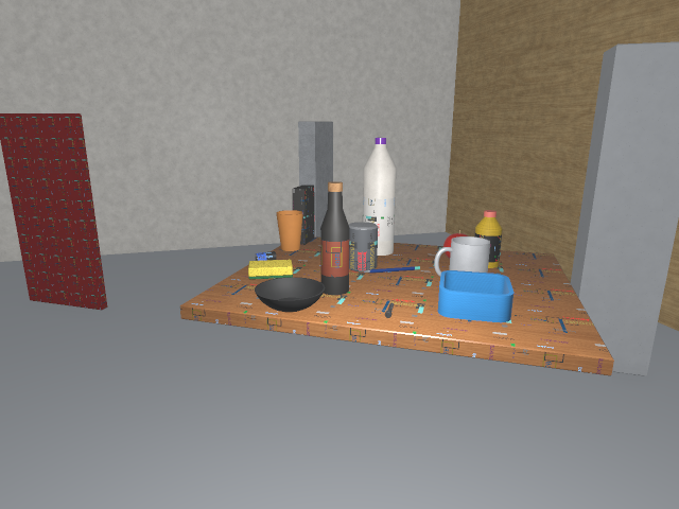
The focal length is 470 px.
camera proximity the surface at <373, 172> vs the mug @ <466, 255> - The mug @ <466, 255>.
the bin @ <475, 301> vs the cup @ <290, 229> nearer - The bin.
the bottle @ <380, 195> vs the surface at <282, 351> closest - The bottle @ <380, 195>.
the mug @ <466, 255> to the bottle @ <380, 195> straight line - 0.33 m.
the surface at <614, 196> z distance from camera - 2.12 m.
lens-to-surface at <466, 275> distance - 0.97 m.
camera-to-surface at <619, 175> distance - 2.10 m.
